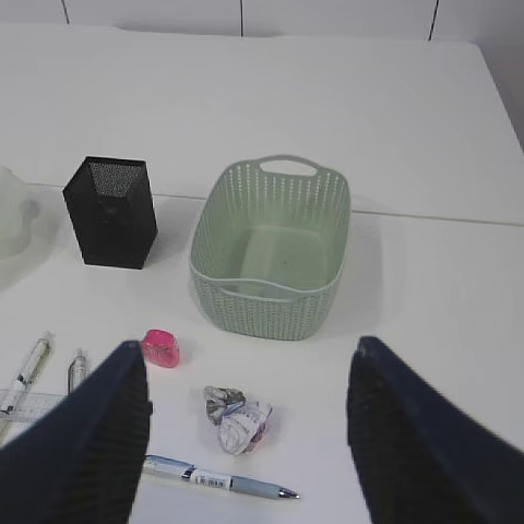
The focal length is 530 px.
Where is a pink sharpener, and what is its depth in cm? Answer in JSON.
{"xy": [158, 344], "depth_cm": 51.1}
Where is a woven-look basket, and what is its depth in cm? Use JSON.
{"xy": [271, 235], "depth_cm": 67.4}
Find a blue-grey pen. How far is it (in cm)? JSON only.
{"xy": [158, 466], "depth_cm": 44.9}
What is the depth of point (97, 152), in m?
0.834
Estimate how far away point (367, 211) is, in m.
0.709
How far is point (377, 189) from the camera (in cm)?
74.5
